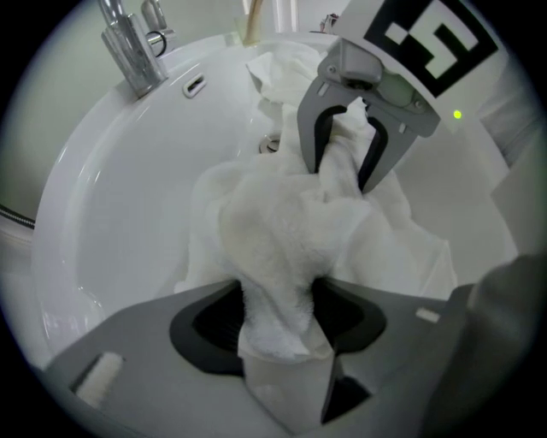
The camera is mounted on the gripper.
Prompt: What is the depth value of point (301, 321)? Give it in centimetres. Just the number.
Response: 8.0

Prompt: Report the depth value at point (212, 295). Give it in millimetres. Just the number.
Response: 63

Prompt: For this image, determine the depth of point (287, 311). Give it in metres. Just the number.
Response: 0.081

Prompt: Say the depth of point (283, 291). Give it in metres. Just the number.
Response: 0.081

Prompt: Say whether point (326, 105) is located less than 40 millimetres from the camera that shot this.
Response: no

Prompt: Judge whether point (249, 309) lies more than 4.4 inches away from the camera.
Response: no

